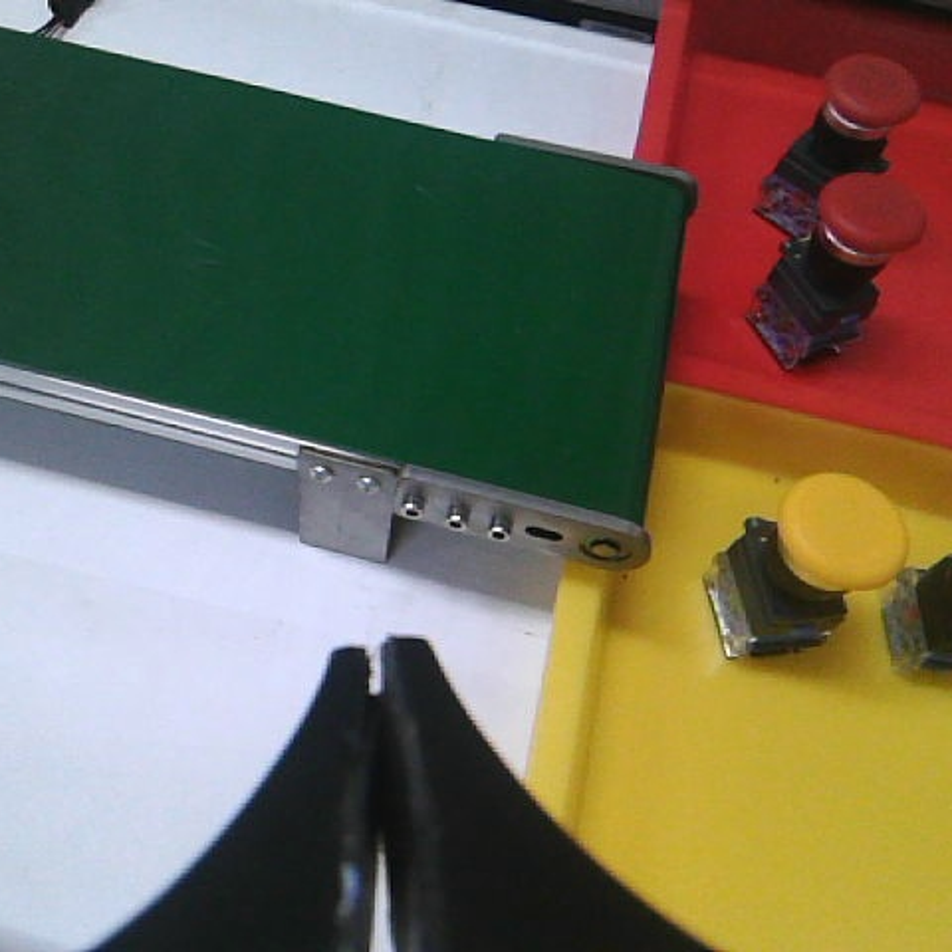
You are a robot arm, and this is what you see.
Question: Give me the side offset to the red button @ (871,90), measured from the fingertips. (Unit: m) Digits only. Positive means right.
Answer: 0.188

Question: Give me the side offset to the yellow button @ (841,530), measured from the fingertips. (Unit: m) Digits only. Use signs: + is right.
Answer: 0.133

Question: Give me the side offset to the yellow tray @ (814,802), measured from the fingertips. (Unit: m) Digits only. Use signs: + is right.
Answer: 0.139

Question: How far from the camera would you say the red button @ (871,90) is? (Unit: m) Digits only.
Answer: 0.384

Question: Given the gripper's current pointing direction, how far ahead of the fingertips is the yellow button @ (841,530)? (Unit: m) Digits only.
Answer: 0.165

